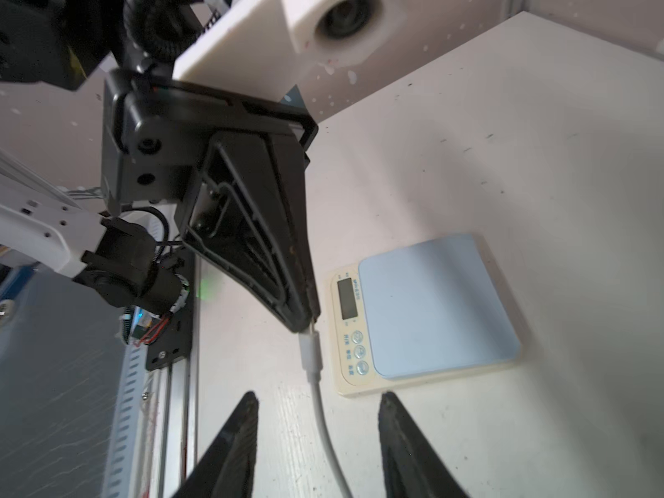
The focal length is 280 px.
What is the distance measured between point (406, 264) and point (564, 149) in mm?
250

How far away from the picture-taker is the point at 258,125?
124 mm

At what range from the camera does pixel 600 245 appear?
11.65 inches

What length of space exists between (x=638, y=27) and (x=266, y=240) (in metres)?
0.640

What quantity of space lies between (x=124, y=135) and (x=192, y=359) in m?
0.354

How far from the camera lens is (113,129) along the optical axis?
0.098m

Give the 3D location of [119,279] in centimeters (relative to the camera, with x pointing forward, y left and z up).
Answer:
(33.5, 26.7, -3.5)

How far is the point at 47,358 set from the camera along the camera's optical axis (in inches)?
18.46

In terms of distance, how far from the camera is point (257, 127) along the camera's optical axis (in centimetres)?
12.3

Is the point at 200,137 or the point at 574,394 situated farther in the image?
the point at 574,394

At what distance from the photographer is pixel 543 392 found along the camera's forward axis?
251 millimetres

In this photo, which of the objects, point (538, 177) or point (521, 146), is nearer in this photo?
point (538, 177)

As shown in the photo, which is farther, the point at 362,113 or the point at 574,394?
the point at 362,113

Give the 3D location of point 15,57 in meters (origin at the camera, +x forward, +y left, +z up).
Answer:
(0.133, 0.163, 0.091)

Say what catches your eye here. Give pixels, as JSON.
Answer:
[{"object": "white cable", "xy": [321, 405]}]

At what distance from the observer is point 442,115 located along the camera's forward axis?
1.515ft

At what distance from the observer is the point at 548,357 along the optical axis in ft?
0.863

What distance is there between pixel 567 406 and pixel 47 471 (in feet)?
2.007
